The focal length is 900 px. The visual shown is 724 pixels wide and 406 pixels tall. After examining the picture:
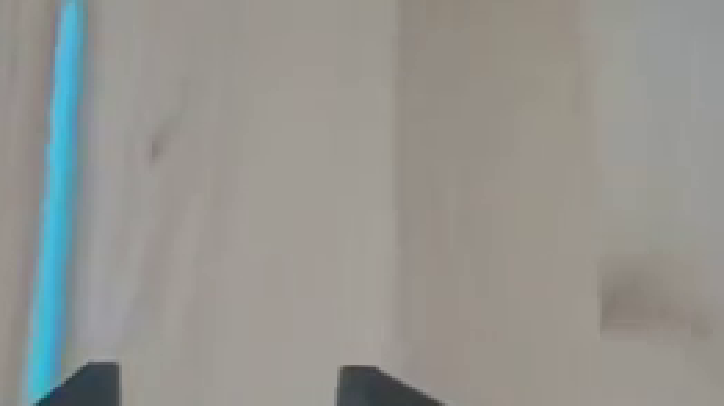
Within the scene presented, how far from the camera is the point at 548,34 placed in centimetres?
26.6

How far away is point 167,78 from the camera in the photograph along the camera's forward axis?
265 mm

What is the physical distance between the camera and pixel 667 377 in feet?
0.75

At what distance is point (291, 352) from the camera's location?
23.1 cm

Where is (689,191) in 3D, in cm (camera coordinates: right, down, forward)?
(7.8, -0.2, 24.6)

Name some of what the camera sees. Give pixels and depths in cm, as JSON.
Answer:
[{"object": "pencil", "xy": [59, 183], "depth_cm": 25.1}]

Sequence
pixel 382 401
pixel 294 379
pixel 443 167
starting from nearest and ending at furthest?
pixel 382 401 < pixel 294 379 < pixel 443 167

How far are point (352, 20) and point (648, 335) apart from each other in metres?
0.12

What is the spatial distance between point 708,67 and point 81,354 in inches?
7.09

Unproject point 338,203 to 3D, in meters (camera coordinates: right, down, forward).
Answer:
(-0.007, 0.000, 0.247)

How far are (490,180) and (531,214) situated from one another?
14 mm

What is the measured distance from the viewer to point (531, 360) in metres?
0.23

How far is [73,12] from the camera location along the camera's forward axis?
276 mm

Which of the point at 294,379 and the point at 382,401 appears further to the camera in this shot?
the point at 294,379

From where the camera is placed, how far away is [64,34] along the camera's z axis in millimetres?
272

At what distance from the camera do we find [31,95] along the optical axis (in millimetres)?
264

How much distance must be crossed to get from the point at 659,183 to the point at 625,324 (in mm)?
38
